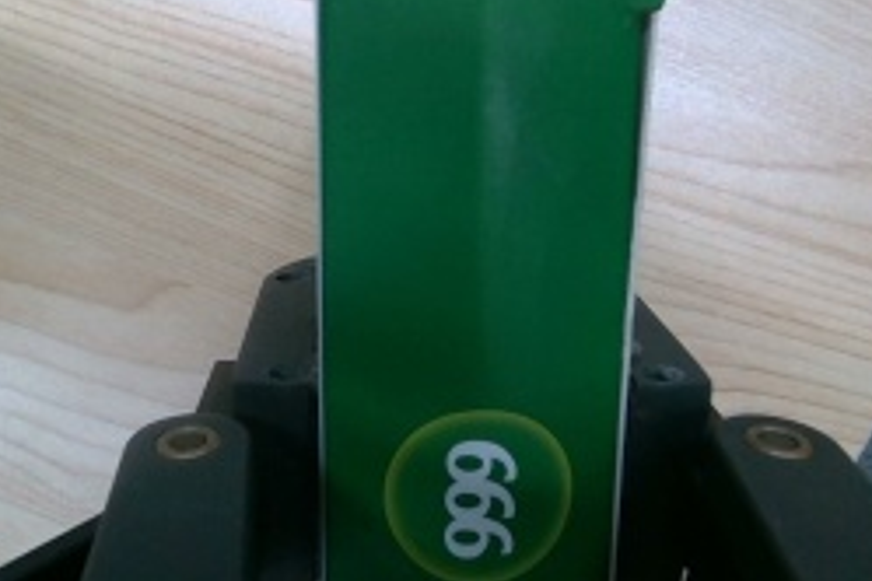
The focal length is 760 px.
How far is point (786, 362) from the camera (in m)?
0.21
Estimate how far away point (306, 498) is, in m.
0.08
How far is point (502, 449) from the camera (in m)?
0.07
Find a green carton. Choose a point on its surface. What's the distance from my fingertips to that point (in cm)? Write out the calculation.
Where the fingertips would meet: pixel (436, 338), depth ≈ 11.2 cm
Green carton: pixel (485, 8), depth ≈ 6.6 cm
Ahead = object depth - fingertip depth = 6.6 - 11.2 = -4.6 cm
Right of the fingertips ≈ 0.0 cm
Down from the fingertips ≈ -3.2 cm
Distance = sqrt(ahead^2 + right^2 + down^2) = sqrt((-4.6)^2 + 0.0^2 + (-3.2)^2) = 5.6 cm
